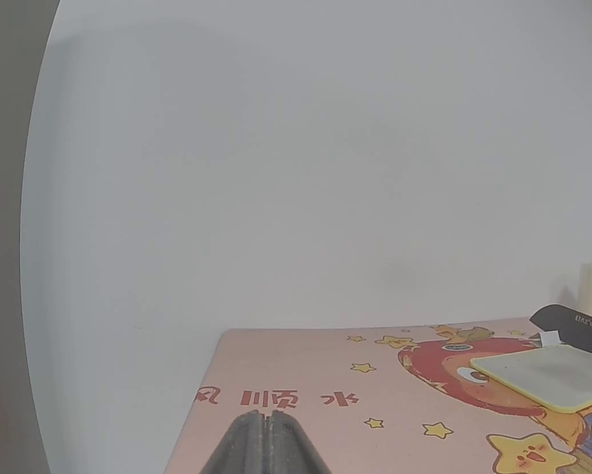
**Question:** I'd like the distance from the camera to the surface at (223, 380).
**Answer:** Around 35.4 cm.

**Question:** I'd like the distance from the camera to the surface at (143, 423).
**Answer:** Around 58.4 cm.

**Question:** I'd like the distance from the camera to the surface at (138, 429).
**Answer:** Around 58.1 cm.

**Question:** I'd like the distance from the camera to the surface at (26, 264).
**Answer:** Around 56.2 cm.

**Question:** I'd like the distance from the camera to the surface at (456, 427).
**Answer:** Around 24.7 cm.

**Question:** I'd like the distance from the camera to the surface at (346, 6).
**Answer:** Around 71.3 cm.

